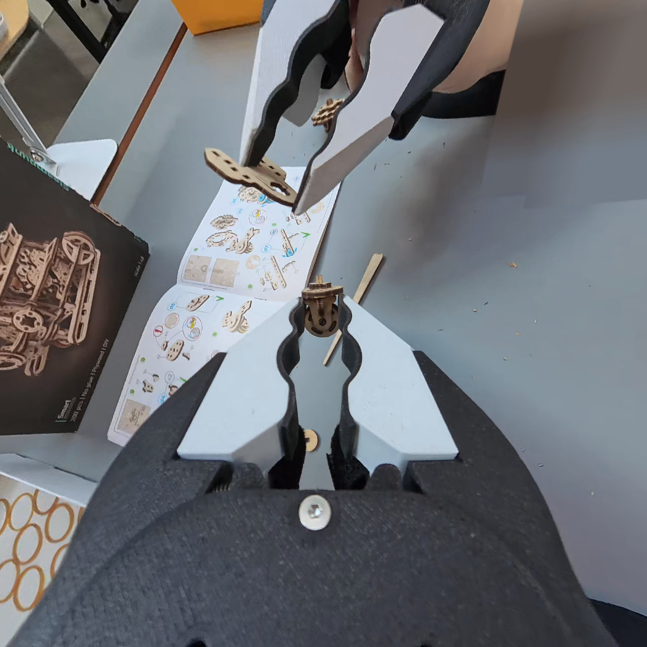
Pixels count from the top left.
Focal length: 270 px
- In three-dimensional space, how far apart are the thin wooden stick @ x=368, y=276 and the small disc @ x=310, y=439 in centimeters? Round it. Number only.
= 14
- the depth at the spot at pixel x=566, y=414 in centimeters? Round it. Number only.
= 17
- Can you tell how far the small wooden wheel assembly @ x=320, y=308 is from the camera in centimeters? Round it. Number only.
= 14
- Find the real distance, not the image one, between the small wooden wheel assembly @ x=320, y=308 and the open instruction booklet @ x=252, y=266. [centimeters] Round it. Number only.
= 14
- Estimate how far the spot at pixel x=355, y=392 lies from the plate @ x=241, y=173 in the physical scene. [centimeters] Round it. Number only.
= 12
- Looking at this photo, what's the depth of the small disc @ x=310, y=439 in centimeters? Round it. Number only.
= 20
